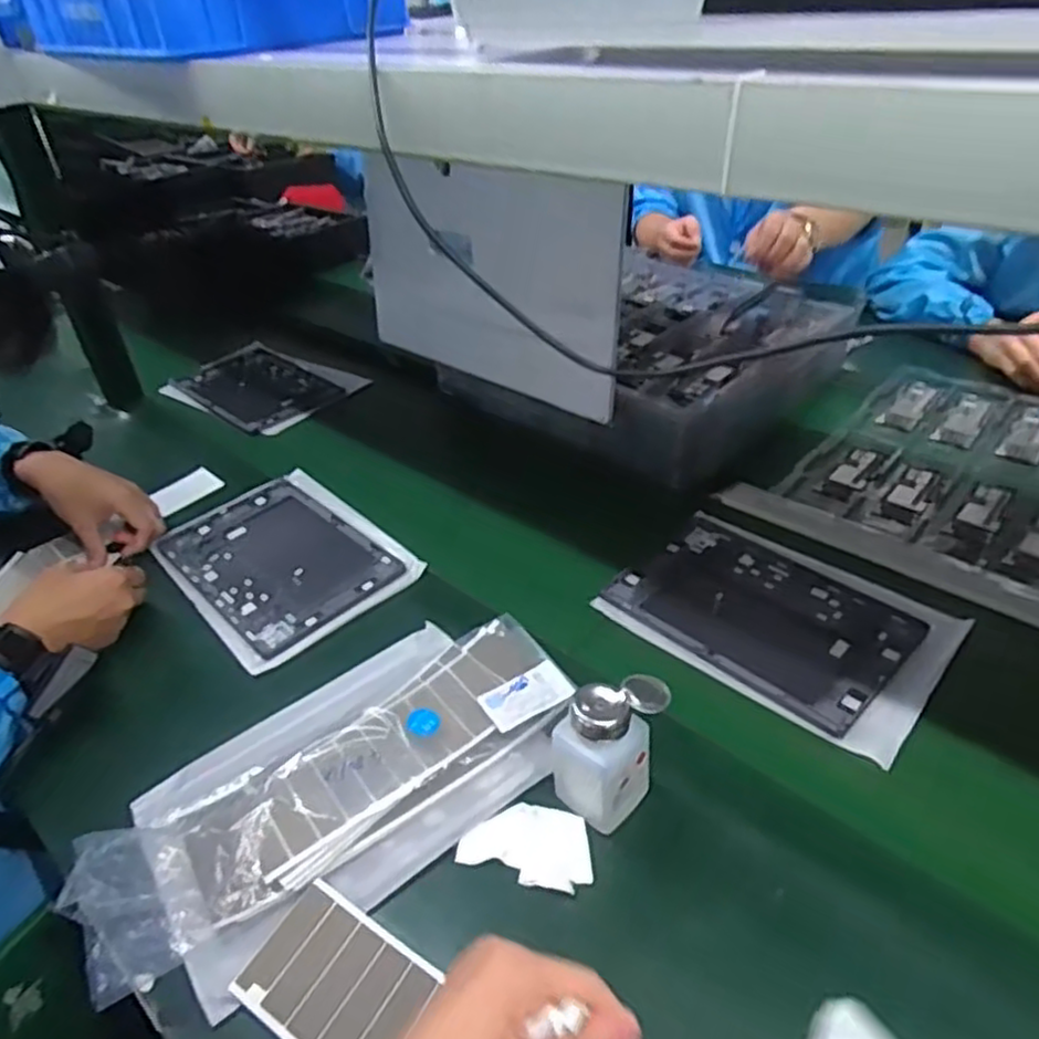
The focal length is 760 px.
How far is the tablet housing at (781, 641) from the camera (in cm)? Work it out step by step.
Endpoints: (625, 569), (918, 720)
Actual size: about 30.8 cm
Size in pixels = sqrt((918 - 625)^2 + (720 - 569)^2) = 330 px
Depth = focal length * actual size / size in pixels = 760 * 30.8 / 330 = 70.9 cm
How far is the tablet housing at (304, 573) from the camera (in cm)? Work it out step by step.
Endpoints: (153, 552), (424, 569)
Actual size: about 29.4 cm
Size in pixels = sqrt((424 - 153)^2 + (569 - 552)^2) = 272 px
Depth = focal length * actual size / size in pixels = 760 * 29.4 / 272 = 82.1 cm
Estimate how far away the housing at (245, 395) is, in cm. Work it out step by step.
Endpoints: (164, 388), (348, 395)
Actual size: about 28.4 cm
Size in pixels = sqrt((348 - 164)^2 + (395 - 388)^2) = 184 px
Depth = focal length * actual size / size in pixels = 760 * 28.4 / 184 = 117.3 cm
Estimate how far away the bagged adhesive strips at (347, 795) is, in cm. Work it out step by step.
Endpoints: (90, 993), (562, 674)
Actual size: about 43.6 cm
Size in pixels = sqrt((562 - 90)^2 + (993 - 674)^2) = 570 px
Depth = focal length * actual size / size in pixels = 760 * 43.6 / 570 = 58.1 cm
